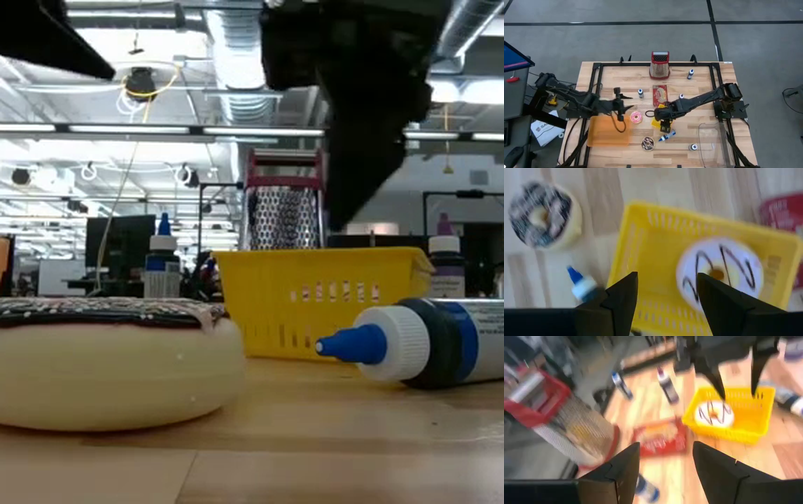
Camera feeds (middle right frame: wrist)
**Question:** how far in front of the tool tip is the yellow basket at (643,252), along the approach
**Answer:** 3.2 inches.

**Question:** From the jaws, how far left or right is the yellow basket at (643,252)?
**Answer:** Roughly 0.9 inches left for the yellow basket at (643,252).

